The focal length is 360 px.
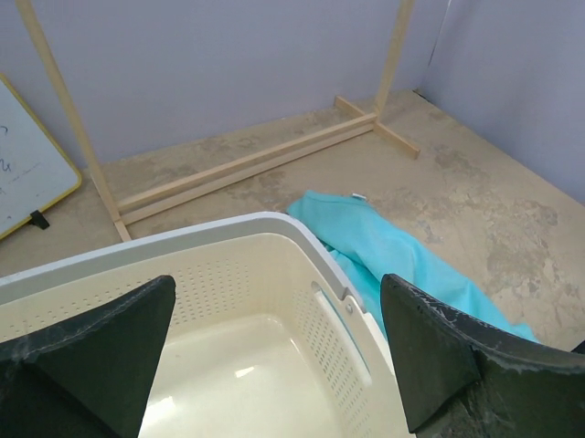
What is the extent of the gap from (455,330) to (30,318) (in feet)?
1.237

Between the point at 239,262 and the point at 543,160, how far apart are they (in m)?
0.760

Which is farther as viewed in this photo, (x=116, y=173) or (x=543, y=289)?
(x=116, y=173)

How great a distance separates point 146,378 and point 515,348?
10.9 cm

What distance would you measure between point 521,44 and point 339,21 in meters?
0.401

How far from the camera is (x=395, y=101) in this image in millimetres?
954

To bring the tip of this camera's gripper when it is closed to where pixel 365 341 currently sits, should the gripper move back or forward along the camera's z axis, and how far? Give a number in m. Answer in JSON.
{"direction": "forward", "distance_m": 0.152}

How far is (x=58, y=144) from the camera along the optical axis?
25.47 inches

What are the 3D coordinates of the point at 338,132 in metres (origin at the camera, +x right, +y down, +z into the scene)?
(0.091, -0.197, 0.782)

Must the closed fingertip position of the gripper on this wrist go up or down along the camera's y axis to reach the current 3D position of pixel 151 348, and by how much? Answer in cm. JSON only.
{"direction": "down", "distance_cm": 1.9}

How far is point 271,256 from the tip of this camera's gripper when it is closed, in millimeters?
254

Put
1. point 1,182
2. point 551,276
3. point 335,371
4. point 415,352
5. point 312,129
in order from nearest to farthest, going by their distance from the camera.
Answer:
1. point 415,352
2. point 335,371
3. point 1,182
4. point 551,276
5. point 312,129

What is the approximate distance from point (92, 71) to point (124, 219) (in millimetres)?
262

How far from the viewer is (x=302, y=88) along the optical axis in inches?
33.05

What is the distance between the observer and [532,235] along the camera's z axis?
64.9 cm

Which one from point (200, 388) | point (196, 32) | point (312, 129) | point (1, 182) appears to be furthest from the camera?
point (312, 129)

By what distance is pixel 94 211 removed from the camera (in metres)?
0.614

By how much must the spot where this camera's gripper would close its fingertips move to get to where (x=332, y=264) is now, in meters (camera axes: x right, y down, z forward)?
(0.041, 0.014, 0.183)

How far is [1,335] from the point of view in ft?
1.044

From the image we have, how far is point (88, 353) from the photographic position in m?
0.085

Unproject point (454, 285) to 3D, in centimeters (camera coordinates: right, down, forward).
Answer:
(23.1, 9.2, 51.8)

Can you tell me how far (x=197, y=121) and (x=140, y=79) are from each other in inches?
5.66

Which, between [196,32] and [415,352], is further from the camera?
[196,32]

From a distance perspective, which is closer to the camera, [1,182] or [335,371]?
[335,371]

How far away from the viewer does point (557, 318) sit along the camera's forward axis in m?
0.534

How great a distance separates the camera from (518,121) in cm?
82.1

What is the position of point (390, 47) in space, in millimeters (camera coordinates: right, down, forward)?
(190, -355, 718)
